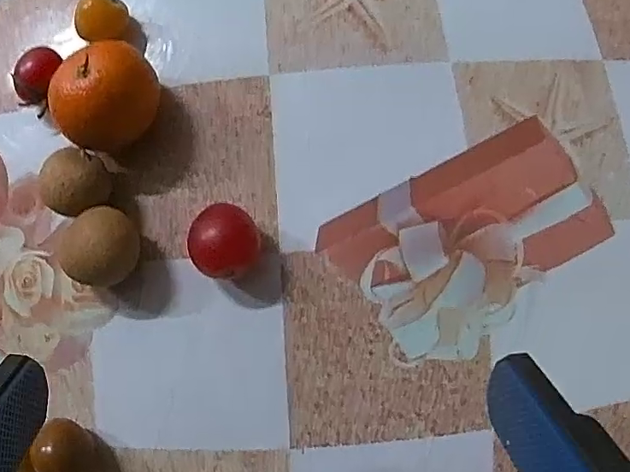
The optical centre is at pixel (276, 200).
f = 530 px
What is the camera-relative position of the tangerine, in inches, with the axes x right, y up, z backward?
(-2.0, 1.4, -6.2)
